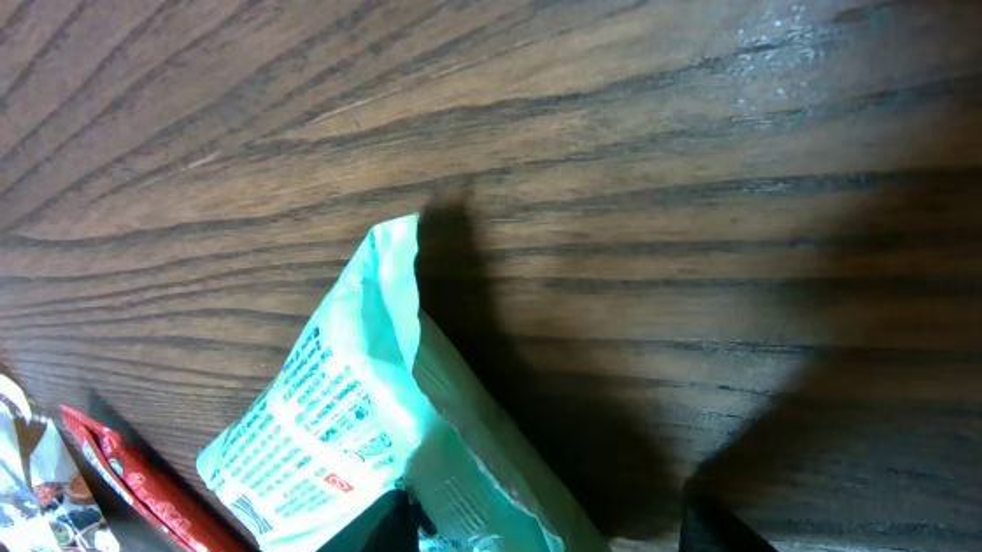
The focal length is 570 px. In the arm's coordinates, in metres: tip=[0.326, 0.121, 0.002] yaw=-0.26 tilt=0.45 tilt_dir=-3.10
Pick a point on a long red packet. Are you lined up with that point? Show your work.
Long red packet: at (172, 510)
Spot straight below the gripper: (555, 521)
Offset right in the image ≈ -0.159 m
Offset up in the image ≈ -0.091 m
Image right, in the arm's axes = (cos(yaw), sin(yaw)) = (cos(-0.26), sin(-0.26)) = (0.966, -0.257)
Image up, in the arm's axes = (-sin(yaw), cos(yaw)) = (0.257, 0.966)
Move = offset right × image right + offset up × image up = -0.159 × (0.966, -0.257) + (-0.091) × (0.257, 0.966) = (-0.177, -0.047) m
Goal = tip + move = (0.326, 0.121) + (-0.177, -0.047) = (0.149, 0.074) m
Length of the move = √((-0.177)² + (-0.047)²) = 0.183 m
Lined up (within 0.02 m)? 0.183 ≥ 0.02, so no
